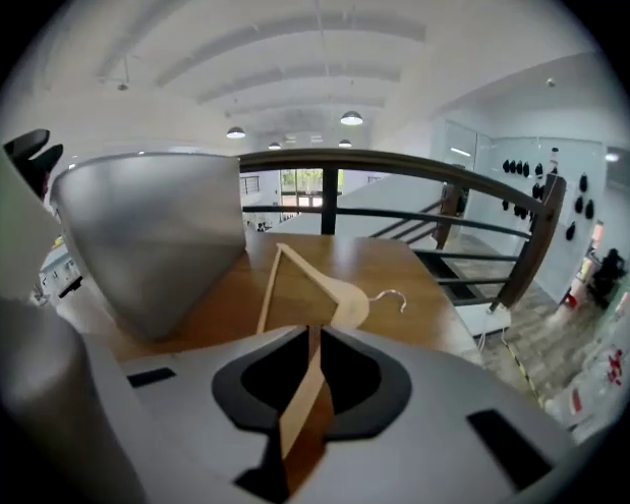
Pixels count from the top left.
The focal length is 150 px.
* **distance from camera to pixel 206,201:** 23 cm
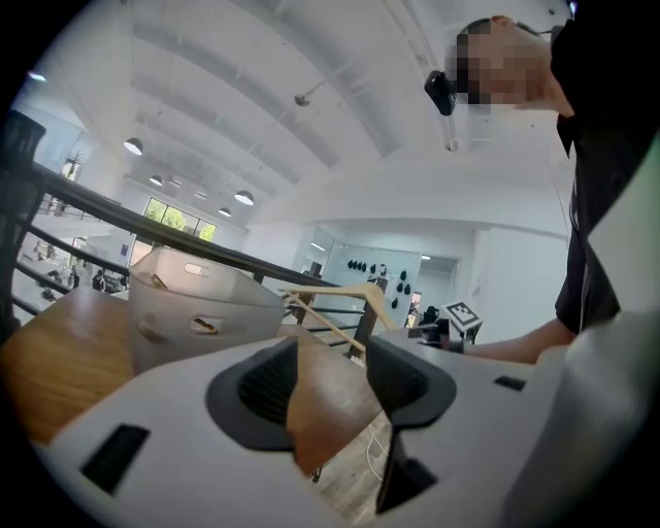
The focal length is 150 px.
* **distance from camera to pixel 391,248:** 412 cm
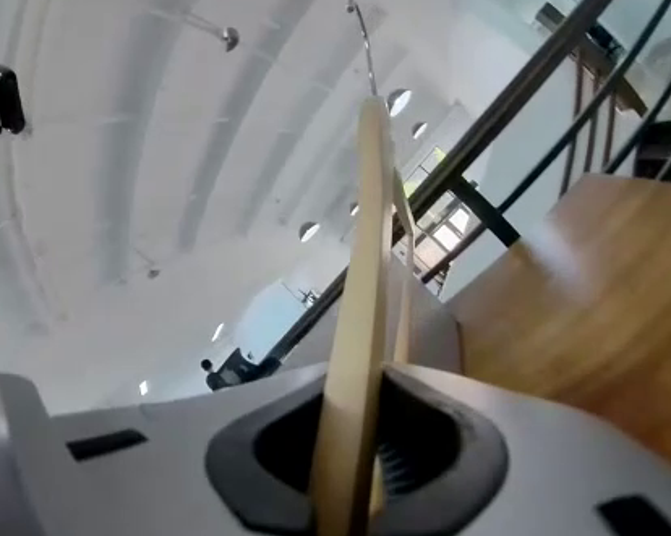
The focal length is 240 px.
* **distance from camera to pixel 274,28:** 225 cm
